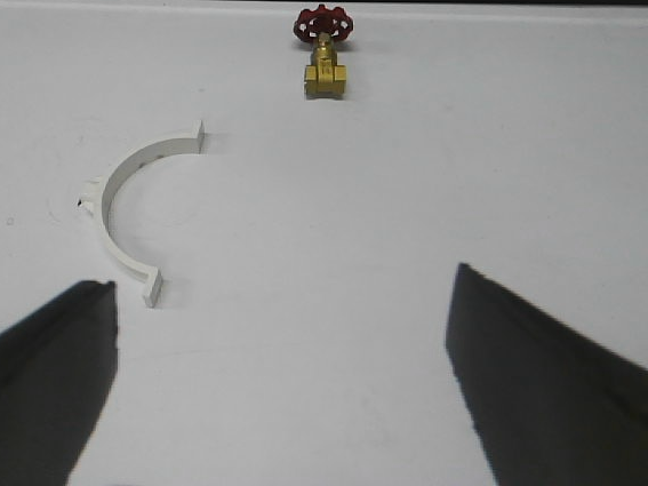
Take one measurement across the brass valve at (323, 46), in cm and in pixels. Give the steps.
Real span: about 7.5 cm
Edge pixels: (323, 5), (323, 94)
Apparent span = 94 - 5 = 89 px
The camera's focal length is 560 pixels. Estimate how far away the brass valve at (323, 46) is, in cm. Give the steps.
Depth = focal length * real span / apparent span = 560 * 7.5 / 89 = 47.2 cm
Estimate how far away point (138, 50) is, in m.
0.509
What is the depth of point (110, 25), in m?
0.525
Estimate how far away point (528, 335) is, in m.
0.086
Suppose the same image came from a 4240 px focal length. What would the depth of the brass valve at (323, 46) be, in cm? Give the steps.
Depth = focal length * real span / apparent span = 4240 * 7.5 / 89 = 357.3 cm
